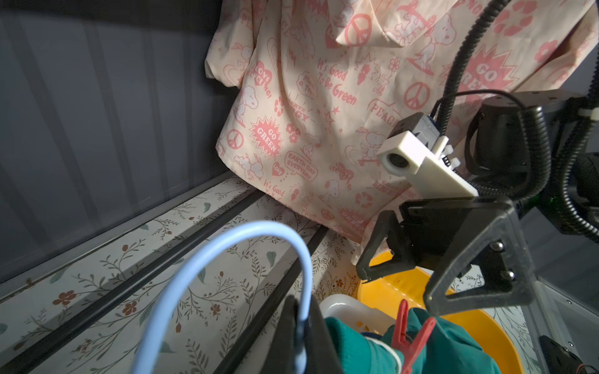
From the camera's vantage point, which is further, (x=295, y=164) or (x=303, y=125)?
(x=295, y=164)

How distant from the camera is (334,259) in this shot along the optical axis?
0.426 meters

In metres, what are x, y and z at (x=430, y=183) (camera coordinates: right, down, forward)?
(0.121, -0.003, 0.194)

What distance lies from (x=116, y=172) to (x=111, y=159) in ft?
0.083

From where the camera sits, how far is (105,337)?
0.813ft

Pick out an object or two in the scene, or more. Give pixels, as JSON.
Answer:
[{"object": "light-blue hanger", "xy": [268, 229]}]

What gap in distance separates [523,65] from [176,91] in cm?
44.3

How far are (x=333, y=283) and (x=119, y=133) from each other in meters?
0.411

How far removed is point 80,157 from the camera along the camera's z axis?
27.8 centimetres

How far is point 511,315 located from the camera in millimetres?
448

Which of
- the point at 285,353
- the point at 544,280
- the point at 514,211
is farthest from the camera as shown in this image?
the point at 544,280

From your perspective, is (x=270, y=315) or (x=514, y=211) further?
(x=270, y=315)

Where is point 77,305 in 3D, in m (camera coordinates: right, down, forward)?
(-0.277, 0.139, 0.261)

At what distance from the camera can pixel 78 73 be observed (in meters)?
0.238

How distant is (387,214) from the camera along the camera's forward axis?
23.9cm

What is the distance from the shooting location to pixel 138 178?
1.181 ft

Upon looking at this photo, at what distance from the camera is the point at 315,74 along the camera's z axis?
1.041 ft

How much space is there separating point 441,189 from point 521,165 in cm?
7.3
